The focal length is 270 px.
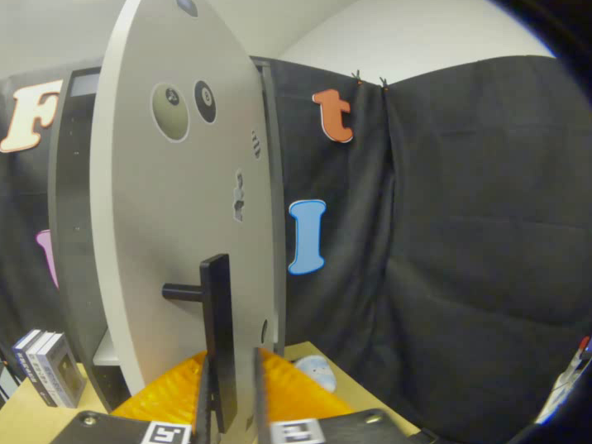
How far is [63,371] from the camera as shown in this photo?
407mm

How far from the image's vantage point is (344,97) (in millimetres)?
1110

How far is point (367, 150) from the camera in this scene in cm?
117.2

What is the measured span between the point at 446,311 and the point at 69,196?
126.8 cm

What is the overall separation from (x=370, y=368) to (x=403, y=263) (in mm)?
665

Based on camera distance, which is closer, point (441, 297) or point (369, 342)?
point (441, 297)

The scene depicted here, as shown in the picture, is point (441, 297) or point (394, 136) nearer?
point (441, 297)

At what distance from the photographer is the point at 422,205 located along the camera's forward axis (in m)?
1.102

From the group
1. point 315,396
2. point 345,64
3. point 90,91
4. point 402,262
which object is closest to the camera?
point 315,396

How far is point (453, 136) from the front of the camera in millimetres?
942

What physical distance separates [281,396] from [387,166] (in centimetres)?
127.9

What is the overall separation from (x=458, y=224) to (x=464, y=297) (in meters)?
0.320

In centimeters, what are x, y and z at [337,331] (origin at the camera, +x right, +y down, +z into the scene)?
(21.2, 55.9, 114.1)

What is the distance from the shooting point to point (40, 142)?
54.2cm

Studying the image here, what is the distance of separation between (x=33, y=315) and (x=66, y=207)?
0.641 m

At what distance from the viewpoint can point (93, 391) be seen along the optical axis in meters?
0.497

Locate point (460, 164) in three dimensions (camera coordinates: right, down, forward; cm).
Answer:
(68.0, -27.8, 93.2)

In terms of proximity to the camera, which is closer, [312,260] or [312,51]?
[312,260]

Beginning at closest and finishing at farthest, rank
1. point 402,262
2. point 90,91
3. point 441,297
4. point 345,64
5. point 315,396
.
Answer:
1. point 315,396
2. point 90,91
3. point 441,297
4. point 402,262
5. point 345,64

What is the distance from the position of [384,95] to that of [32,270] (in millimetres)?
1743

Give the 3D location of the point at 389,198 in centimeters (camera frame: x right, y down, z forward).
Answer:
(43.9, -12.9, 121.9)

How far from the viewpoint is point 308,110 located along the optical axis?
1021mm

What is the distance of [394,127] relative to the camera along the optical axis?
1208 mm
